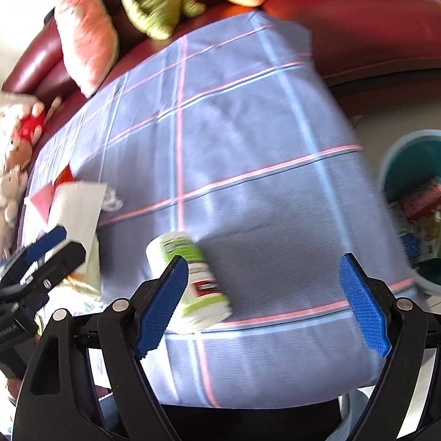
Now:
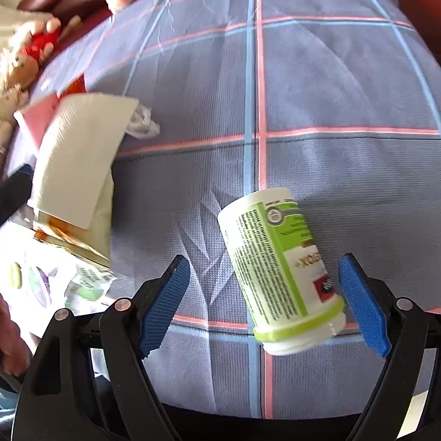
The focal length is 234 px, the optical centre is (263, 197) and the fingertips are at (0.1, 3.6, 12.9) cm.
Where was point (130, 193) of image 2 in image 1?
[109, 249]
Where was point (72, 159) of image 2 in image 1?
[69, 230]
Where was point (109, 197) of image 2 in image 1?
[97, 251]
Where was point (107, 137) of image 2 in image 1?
[90, 213]
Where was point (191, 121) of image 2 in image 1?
[140, 194]
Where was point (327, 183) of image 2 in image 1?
[218, 222]
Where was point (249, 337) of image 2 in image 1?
[188, 335]
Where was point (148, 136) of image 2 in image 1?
[116, 209]
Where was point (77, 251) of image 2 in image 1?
[80, 289]
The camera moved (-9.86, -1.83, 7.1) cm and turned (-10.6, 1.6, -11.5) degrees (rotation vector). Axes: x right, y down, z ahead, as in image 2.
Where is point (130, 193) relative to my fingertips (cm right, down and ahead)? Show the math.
Match in image 1: (109, 249)
Lens distortion: too large to triangulate
Depth ≈ 19.6 cm
Right of the camera ≈ -12.6 cm
Down from the camera ≈ -0.3 cm
From the fingertips = (right, down, depth) − fingertips = (-12.6, -0.3, 19.6) − (0.1, 3.6, 12.9) = (-12.7, -3.9, 6.7) cm
Between the fingers? no
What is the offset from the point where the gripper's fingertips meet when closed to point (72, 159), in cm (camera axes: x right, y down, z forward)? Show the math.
Match in image 1: (69, 230)
Lens distortion: too large to triangulate
Depth ≈ 16.1 cm
Right of the camera ≈ -17.9 cm
Down from the camera ≈ -3.5 cm
From the fingertips = (right, down, depth) − fingertips = (-17.9, -3.5, 16.1) − (0.1, 3.6, 12.9) = (-18.0, -7.1, 3.2) cm
Between the fingers? no
